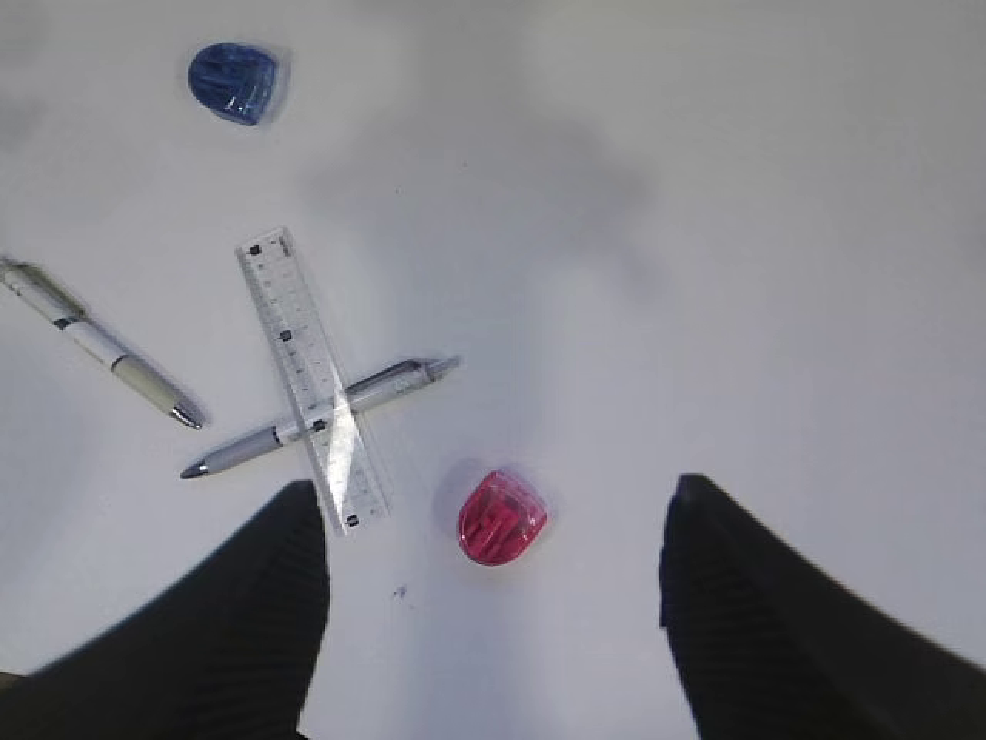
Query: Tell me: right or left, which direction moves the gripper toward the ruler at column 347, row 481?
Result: left
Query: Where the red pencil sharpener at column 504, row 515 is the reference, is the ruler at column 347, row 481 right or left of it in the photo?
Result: left
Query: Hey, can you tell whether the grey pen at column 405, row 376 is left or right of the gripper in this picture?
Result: left
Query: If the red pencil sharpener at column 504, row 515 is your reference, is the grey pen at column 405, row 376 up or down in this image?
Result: up
